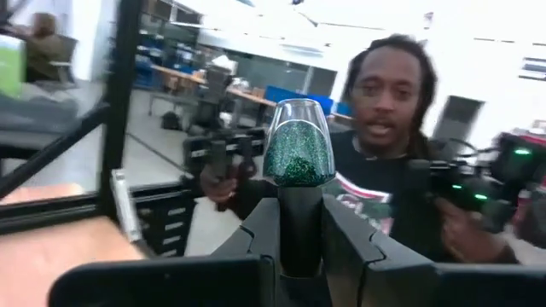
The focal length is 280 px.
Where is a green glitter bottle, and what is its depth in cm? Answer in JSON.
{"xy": [299, 160], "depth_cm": 9.5}
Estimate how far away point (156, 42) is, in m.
5.21
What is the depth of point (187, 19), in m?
5.12
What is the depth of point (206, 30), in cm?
515.1
